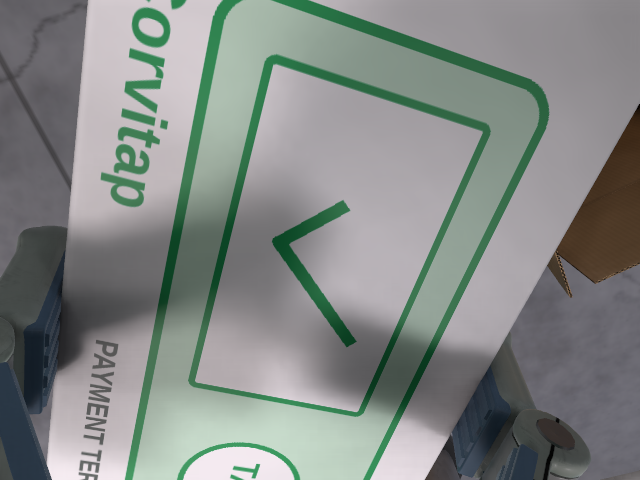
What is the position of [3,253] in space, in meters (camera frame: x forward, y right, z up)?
(1.067, -0.770, -0.033)

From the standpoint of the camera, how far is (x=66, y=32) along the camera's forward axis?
2.877 ft

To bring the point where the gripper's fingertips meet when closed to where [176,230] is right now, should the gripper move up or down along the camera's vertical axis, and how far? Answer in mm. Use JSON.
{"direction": "up", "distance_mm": 23}

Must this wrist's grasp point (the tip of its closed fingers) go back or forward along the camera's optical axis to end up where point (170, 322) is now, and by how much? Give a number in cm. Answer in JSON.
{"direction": "back", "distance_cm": 3.1}

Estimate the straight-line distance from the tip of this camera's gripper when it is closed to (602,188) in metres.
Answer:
0.886

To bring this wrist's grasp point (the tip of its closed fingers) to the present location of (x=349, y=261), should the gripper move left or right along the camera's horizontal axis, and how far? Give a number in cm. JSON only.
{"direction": "right", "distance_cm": 1.7}

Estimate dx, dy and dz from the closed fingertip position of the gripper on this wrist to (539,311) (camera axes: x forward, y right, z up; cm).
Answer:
(110.3, 62.6, -17.9)

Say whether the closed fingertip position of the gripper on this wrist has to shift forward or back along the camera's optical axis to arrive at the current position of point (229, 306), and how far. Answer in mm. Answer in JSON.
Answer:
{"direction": "back", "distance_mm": 31}

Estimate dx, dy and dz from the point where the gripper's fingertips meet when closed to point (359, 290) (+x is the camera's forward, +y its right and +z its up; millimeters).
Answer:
(-31, 20, 10)

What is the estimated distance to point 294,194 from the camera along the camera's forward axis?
8.4 centimetres

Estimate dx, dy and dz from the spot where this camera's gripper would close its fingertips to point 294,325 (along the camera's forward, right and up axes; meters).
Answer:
(-0.028, 0.006, 0.002)

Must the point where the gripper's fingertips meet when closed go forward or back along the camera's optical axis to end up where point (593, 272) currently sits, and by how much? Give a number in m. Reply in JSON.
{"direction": "forward", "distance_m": 0.531}

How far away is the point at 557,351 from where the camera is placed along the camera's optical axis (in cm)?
129.2

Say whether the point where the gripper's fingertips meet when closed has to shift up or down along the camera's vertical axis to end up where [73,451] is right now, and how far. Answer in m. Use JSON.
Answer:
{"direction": "down", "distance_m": 0.031}

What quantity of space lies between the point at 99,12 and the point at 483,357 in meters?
0.103

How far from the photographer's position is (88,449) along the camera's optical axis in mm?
107

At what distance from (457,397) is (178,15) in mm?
101

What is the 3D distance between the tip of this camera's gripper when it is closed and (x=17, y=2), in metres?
1.044

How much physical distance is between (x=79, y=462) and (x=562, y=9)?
142mm

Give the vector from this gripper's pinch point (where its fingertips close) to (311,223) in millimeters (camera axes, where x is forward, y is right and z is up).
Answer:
(-38, 10, 24)
